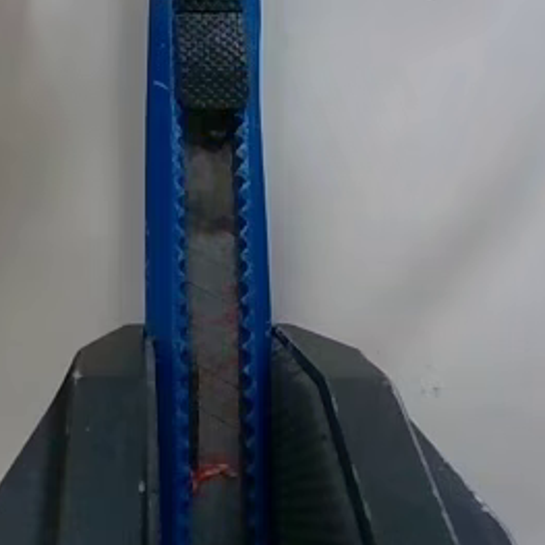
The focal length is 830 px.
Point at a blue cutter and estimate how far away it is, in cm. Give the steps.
Pixel: (208, 216)
Edges: (146, 292), (268, 288)
Apparent span = sqrt((268 - 146)^2 + (292 - 288)^2) = 122 px
Actual span: about 1.4 cm
Depth = focal length * actual span / apparent span = 830 * 1.4 / 122 = 9.5 cm
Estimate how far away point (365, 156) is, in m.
0.116
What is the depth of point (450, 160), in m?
0.114
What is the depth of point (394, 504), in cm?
6.5
